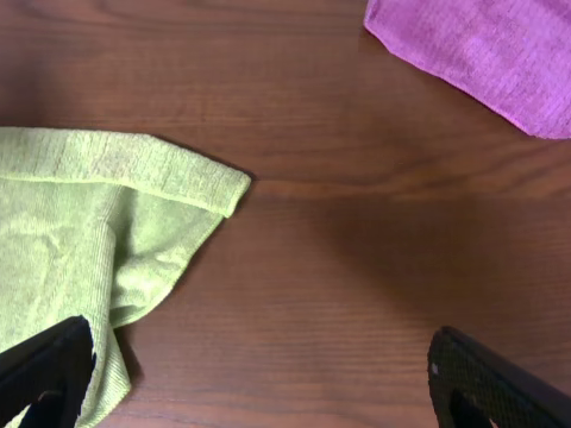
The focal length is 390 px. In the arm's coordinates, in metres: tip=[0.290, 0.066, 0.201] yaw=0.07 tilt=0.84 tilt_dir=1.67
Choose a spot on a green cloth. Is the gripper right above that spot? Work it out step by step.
Green cloth: pixel (70, 215)
Going straight down, the gripper lands at: (270, 372)
Offset right in the picture ≈ -0.171 m
Offset up in the picture ≈ 0.122 m
Picture right, in the arm's axes = (cos(yaw), sin(yaw)) = (cos(0.07), sin(0.07)) = (0.998, 0.070)
Picture up, in the arm's axes = (-sin(yaw), cos(yaw)) = (-0.070, 0.998)
Move = offset right * picture right + offset up * picture up = -0.171 * (0.998, 0.070) + 0.122 * (-0.070, 0.998) = (-0.179, 0.110) m
Target = tip + move = (0.290, 0.066) + (-0.179, 0.110) = (0.111, 0.176) m
Length of the move = sqrt((-0.179)^2 + 0.110^2) = 0.210 m
Lined up (within 0.02 m)? 0.210 >= 0.02, so no
